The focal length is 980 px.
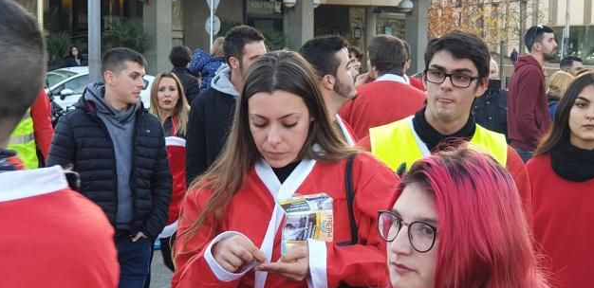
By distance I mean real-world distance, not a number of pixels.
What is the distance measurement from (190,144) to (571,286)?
2.59 m

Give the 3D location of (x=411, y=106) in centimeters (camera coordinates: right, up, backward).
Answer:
(80, 26, -682)

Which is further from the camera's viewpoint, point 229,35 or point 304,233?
point 229,35

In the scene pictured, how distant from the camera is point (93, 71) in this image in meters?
17.3

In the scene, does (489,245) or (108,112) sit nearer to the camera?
(489,245)

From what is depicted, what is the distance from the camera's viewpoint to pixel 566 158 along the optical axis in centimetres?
450

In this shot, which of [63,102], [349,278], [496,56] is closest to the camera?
[349,278]

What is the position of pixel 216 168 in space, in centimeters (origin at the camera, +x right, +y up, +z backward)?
(-28, -8, -339)

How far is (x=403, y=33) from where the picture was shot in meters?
44.3

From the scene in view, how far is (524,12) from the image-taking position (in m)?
50.3

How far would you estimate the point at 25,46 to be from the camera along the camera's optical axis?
1940 mm

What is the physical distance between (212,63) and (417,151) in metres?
4.86

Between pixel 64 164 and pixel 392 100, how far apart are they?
2322 mm

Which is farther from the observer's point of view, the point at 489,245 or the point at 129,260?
the point at 129,260

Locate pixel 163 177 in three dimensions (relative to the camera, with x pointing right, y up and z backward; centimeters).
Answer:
(-84, -21, -619)

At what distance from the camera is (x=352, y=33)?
4223 cm

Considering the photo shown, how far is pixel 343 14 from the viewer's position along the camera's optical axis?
42.2 meters

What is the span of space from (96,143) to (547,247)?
276 cm

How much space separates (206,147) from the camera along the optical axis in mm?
5988

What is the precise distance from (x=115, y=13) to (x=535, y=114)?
27832 millimetres

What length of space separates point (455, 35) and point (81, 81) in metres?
18.9

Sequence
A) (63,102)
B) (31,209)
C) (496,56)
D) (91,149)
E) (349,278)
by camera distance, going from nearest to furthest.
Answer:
(31,209) < (349,278) < (91,149) < (63,102) < (496,56)

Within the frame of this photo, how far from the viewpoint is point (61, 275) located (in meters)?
1.79
